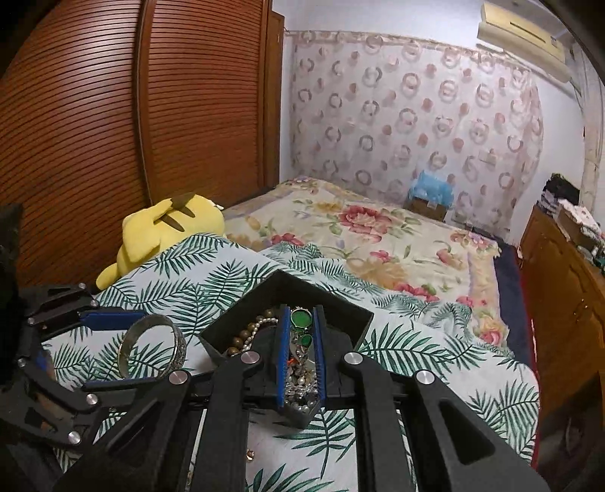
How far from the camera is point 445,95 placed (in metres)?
1.234

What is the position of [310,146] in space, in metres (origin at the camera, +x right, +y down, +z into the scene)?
(0.088, -1.041, 2.066)

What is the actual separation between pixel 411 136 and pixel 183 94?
167.0 cm

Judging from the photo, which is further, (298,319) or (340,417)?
(340,417)

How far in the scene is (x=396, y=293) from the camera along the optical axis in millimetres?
708

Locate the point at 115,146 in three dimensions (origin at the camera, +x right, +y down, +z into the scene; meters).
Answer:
(-0.671, -0.391, 0.569)

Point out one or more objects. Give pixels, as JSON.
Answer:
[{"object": "green-stone chain", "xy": [301, 326]}]

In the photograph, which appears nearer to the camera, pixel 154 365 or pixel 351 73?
pixel 154 365

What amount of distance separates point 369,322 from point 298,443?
139 millimetres

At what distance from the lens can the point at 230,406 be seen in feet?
0.182

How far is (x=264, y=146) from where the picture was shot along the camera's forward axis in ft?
4.164

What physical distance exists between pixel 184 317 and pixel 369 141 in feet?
6.483

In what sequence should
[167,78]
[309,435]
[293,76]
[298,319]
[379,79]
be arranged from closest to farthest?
1. [298,319]
2. [309,435]
3. [167,78]
4. [379,79]
5. [293,76]

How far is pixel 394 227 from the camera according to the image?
108.4cm

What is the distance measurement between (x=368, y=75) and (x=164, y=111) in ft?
5.366

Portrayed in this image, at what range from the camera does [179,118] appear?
2.399 ft

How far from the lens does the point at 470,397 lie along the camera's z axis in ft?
0.588

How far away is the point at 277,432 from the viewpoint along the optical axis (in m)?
0.173
